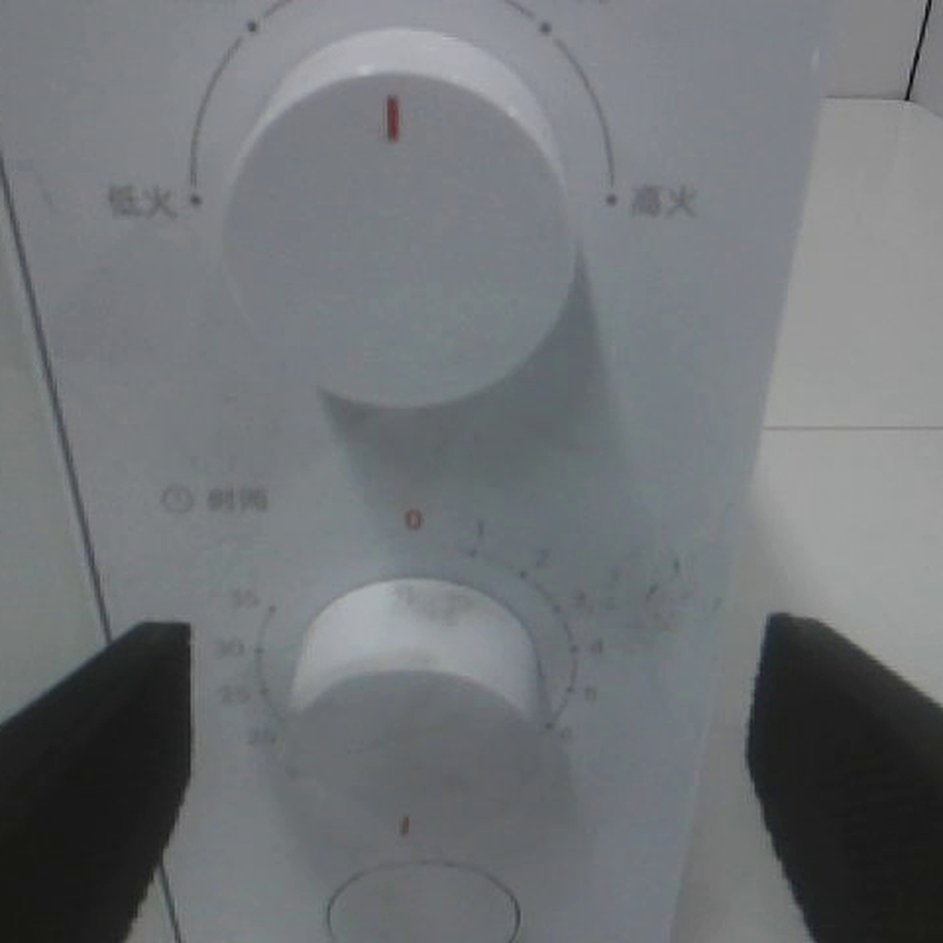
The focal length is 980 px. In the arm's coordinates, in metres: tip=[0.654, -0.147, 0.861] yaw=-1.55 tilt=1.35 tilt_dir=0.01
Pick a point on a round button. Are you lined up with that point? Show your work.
Round button: pixel (419, 910)
Spot straight below the gripper: (464, 857)
Offset right in the picture ≈ -0.006 m
Offset up in the picture ≈ 0.018 m (as if seen from straight overhead; perspective puts the point's pixel below the landing spot)
Picture right, in the arm's axes = (cos(yaw), sin(yaw)) = (cos(-1.55), sin(-1.55)) = (0.021, -1.000)
Picture up, in the arm's axes = (-sin(yaw), cos(yaw)) = (1.000, 0.021)
Move = offset right × picture right + offset up × picture up = -0.006 × (0.021, -1.000) + 0.018 × (1.000, 0.021) = (0.018, 0.006) m
Goal = tip + move = (0.654, -0.147) + (0.018, 0.006) = (0.672, -0.141) m
Length of the move = √(0.018² + 0.006²) = 0.019 m
Lined up (within 0.02 m)? 0.019 < 0.02, so yes
